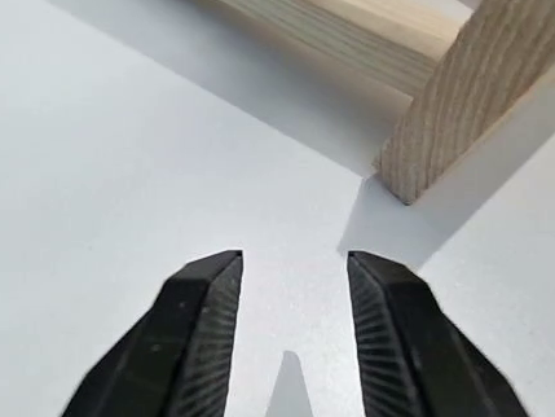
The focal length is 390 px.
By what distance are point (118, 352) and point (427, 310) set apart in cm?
5.1

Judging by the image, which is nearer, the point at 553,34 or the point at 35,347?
the point at 553,34

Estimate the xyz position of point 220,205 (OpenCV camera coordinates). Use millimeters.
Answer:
(-23, -1, 158)

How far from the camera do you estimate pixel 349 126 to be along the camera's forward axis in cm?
18.8

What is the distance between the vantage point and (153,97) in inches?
7.53

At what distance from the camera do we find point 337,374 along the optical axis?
0.121m

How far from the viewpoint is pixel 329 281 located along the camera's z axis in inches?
5.51

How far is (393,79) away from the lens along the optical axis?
16.3 centimetres

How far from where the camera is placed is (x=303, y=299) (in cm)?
13.5

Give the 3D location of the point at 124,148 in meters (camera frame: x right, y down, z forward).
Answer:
(-0.064, -0.025, 0.173)

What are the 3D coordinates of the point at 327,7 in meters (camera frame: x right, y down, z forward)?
(0.021, -0.081, 0.169)

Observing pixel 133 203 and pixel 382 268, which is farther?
pixel 133 203

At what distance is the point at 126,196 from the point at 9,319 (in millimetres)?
57

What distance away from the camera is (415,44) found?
153 mm

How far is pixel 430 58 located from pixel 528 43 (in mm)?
47

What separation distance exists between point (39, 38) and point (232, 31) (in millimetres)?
95

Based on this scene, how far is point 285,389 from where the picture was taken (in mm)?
117

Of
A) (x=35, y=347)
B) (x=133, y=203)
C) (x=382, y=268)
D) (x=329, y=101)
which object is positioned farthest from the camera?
(x=329, y=101)

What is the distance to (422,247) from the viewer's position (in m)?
0.150

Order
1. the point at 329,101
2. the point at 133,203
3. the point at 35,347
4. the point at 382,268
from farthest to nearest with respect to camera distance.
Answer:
1. the point at 329,101
2. the point at 133,203
3. the point at 35,347
4. the point at 382,268

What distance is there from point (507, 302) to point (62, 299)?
15.6cm

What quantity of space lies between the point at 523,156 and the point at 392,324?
0.160m

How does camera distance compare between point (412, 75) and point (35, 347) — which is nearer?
point (35, 347)
